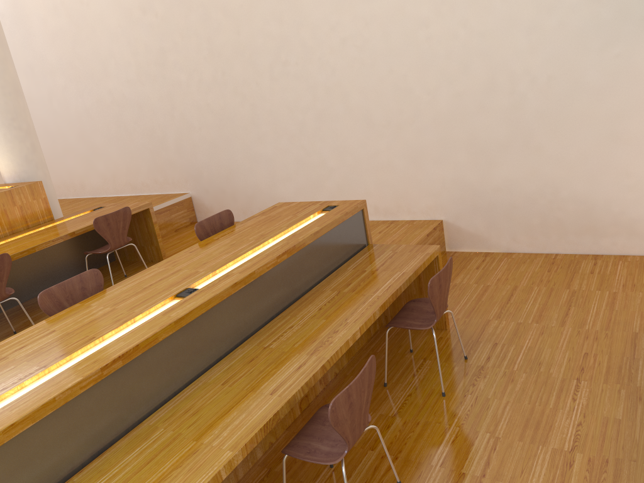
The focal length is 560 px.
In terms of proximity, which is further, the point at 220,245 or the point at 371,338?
the point at 371,338

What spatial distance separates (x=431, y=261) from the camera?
3557mm

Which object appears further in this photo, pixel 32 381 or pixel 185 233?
pixel 185 233

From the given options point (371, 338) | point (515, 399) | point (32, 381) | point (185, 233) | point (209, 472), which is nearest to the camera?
point (209, 472)

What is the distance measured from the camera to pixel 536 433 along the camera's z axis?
2692 mm

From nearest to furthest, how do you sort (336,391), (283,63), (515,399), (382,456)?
(382,456), (515,399), (336,391), (283,63)

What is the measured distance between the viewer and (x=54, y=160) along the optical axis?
7.95m

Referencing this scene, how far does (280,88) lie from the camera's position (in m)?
5.62

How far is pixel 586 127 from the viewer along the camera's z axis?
4.32m

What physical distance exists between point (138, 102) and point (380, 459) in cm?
544

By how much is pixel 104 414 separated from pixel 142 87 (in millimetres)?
5253

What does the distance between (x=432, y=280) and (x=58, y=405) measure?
1.84 m

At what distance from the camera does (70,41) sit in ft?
22.8

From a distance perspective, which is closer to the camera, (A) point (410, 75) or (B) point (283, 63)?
(A) point (410, 75)

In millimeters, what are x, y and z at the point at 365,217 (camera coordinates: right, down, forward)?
(306, -165, 3909)

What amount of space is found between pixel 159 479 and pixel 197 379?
0.65 meters

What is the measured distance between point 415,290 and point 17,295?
3546 millimetres

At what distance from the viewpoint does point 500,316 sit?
3.87m

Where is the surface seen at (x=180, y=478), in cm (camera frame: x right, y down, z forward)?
(-48, 81, 190)

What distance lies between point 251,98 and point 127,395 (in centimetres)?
418

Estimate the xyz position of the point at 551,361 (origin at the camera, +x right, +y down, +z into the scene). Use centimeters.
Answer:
(134, 70, 325)

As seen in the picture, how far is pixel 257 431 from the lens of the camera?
2.08 meters

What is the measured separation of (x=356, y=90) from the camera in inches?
205
